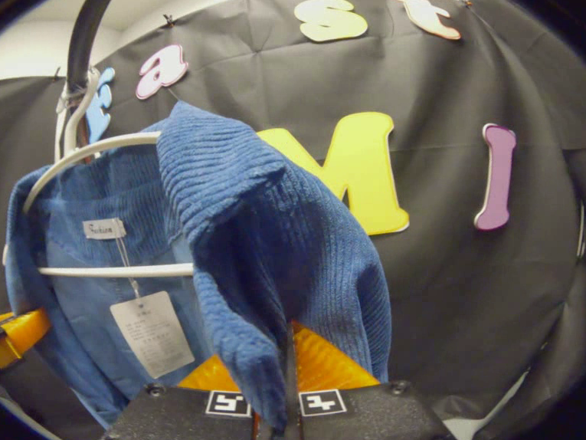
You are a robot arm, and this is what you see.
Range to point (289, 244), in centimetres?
11.7 cm
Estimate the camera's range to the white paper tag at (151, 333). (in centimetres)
14.1 cm
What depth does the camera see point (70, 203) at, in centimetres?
13.7 cm
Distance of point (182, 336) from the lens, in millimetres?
156 mm
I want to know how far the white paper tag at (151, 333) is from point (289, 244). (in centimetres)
13.3 cm
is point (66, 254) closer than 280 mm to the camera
Yes
